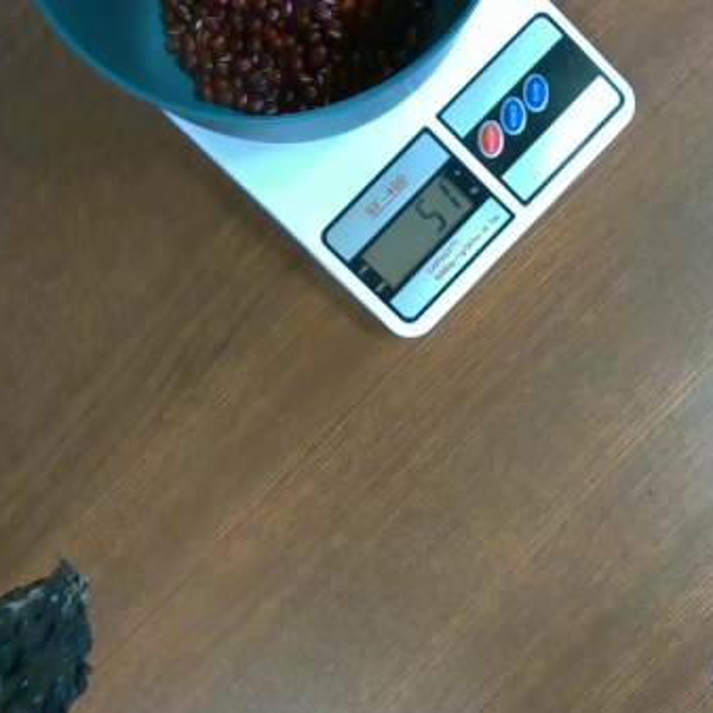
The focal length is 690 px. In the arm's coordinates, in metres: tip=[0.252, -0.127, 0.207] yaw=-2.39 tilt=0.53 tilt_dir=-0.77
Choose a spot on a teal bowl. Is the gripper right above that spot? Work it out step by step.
Teal bowl: pixel (108, 30)
Going straight down, the gripper lands at: (426, 489)
Error right in the image: about -0.119 m
Error up in the image: about 0.173 m
Image right, in the arm's axes = (cos(yaw), sin(yaw)) = (cos(-2.39), sin(-2.39)) = (-0.731, -0.683)
Image up, in the arm's axes = (-sin(yaw), cos(yaw)) = (0.683, -0.731)
Move = error right * image right + error up * image up = -0.119 * (-0.731, -0.683) + 0.173 * (0.683, -0.731) = (0.205, -0.045) m
Goal = tip + move = (0.252, -0.127) + (0.205, -0.045) = (0.457, -0.172) m
Length of the move = sqrt(0.205^2 + (-0.045)^2) = 0.210 m
Lined up (within 0.02 m)? 0.210 >= 0.02, so no
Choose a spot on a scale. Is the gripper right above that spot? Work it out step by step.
Scale: pixel (408, 197)
Going straight down, the gripper lands at: (426, 489)
Error right in the image: about -0.009 m
Error up in the image: about 0.128 m
Image right, in the arm's axes = (cos(yaw), sin(yaw)) = (cos(-2.39), sin(-2.39)) = (-0.731, -0.683)
Image up, in the arm's axes = (-sin(yaw), cos(yaw)) = (0.683, -0.731)
Move = error right * image right + error up * image up = -0.009 * (-0.731, -0.683) + 0.128 * (0.683, -0.731) = (0.094, -0.087) m
Goal = tip + move = (0.252, -0.127) + (0.094, -0.087) = (0.346, -0.214) m
Length of the move = sqrt(0.094^2 + (-0.087)^2) = 0.128 m
Lined up (within 0.02 m)? 0.128 >= 0.02, so no
